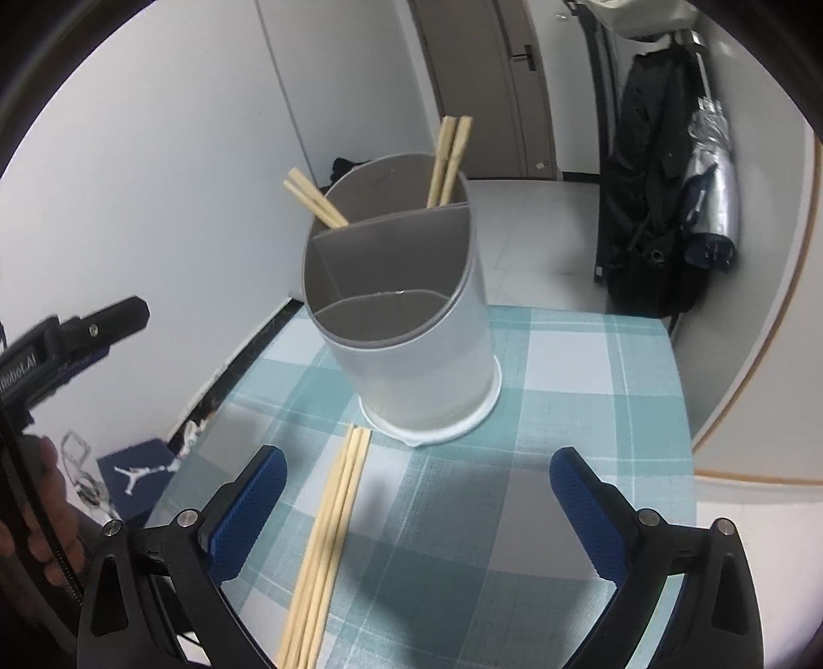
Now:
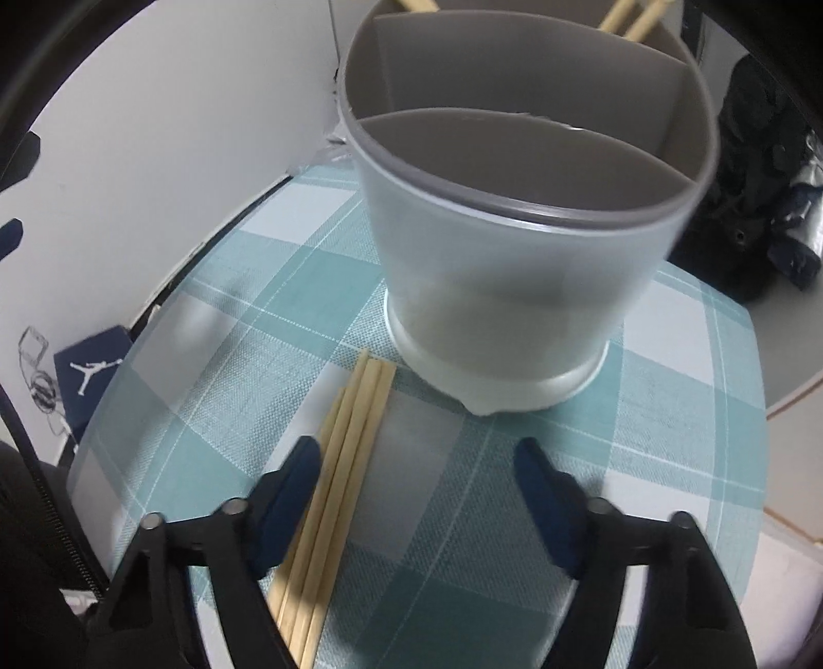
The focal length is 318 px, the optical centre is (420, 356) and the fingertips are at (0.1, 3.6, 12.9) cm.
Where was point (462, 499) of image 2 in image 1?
[413, 498]
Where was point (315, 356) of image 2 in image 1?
[324, 432]
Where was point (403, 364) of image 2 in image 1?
[374, 428]
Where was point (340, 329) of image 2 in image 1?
[338, 414]
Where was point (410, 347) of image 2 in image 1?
[373, 416]
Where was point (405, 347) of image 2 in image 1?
[371, 417]
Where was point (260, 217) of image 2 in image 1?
[276, 347]
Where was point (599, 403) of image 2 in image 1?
[503, 428]
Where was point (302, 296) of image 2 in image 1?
[313, 397]
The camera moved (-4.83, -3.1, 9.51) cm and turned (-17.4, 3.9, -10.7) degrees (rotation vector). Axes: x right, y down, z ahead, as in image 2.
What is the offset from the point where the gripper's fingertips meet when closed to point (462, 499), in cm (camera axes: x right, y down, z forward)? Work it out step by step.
Same point in image 1: (413, 498)
Lens distortion: small
Corrected for the turn = (413, 498) rotated by (17.4, -3.9, 10.7) degrees = (377, 389)
Shift in y = 389 - 499 = -110 px
Pixels from centre = 389 - 356 = 33 px
Depth = (focal length × move down - pixels from centre × move ahead) / shift = (318 × (-3.1) - 33 × 9.51) / (-110) = (-985.8 - 313.83) / (-110) = -1299.63 / (-110) = 11.8 cm
Right of the camera ≈ 1.7 cm
Down from the camera ≈ 5.7 cm
From the fingertips = (right, down, depth) - fingertips = (1.7, 5.7, 11.8) - (0.1, 3.6, 12.9) = (1.6, 2.1, -1.1) cm
Between the fingers? maybe
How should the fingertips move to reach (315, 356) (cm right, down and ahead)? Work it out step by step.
Same point in image 1: (324, 432)
Lens distortion: too large to triangulate
Estimated depth ≈ 15.8 cm
Right of the camera ≈ -5.5 cm
Down from the camera ≈ 0.0 cm
From the fingertips = (right, down, depth) - fingertips = (-5.5, 0.0, 15.8) - (0.1, 3.6, 12.9) = (-5.6, -3.6, 2.9) cm
Between the fingers? no
